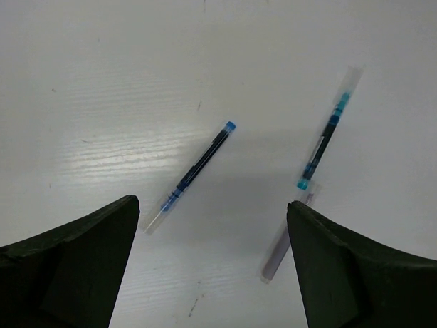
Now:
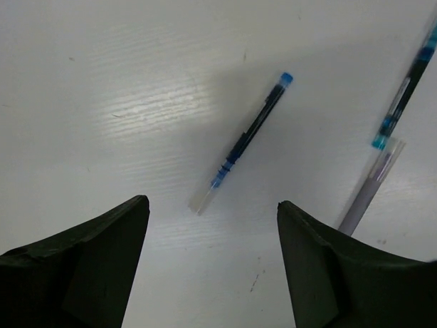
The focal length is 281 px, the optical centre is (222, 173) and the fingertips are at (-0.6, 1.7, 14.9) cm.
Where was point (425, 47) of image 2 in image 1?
[334, 115]
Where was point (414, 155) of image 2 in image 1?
[329, 196]
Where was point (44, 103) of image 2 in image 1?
[19, 122]
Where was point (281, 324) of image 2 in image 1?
out of view
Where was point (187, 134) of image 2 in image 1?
[144, 163]
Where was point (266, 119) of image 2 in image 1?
[213, 156]
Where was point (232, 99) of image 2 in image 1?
[185, 137]
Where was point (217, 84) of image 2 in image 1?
[175, 125]
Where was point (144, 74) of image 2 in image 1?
[114, 110]
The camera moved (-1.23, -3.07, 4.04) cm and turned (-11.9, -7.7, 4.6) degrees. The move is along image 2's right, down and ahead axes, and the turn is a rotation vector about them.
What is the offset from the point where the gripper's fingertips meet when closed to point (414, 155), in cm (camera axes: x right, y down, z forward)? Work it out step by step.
Match in image 1: (329, 196)
Lens distortion: small
Corrected for the turn = (329, 196) rotated by (11.9, 7.7, -4.6) degrees = (375, 126)
Disparity in x = 375 - 414 = -39 px
Pixels from centre = 375 - 222 = 153 px
Depth = (focal length * move right - pixels from centre * move ahead) / disparity = (281 * (-1.23) - 153 * 4.04) / (-39) = (-345.63 - 618.12) / (-39) = -963.75 / (-39) = 24.7 cm
Right of the camera ~ 17.1 cm
Down from the camera ~ -1.6 cm
From the fingertips = (right, down, depth) - fingertips = (17.1, -1.6, 24.7) - (-0.6, 1.7, 14.9) = (17.7, -3.3, 9.8) cm
Would the fingertips close on that exact spot? no
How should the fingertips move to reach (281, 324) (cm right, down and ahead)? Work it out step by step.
Match in image 1: out of view, so can't triangulate
Estimated depth ~ 29.0 cm
Right of the camera ~ 6.1 cm
Down from the camera ~ 15.8 cm
From the fingertips = (right, down, depth) - fingertips = (6.1, 15.8, 29.0) - (-0.6, 1.7, 14.9) = (6.7, 14.1, 14.1) cm
Would the fingertips close on that exact spot? no
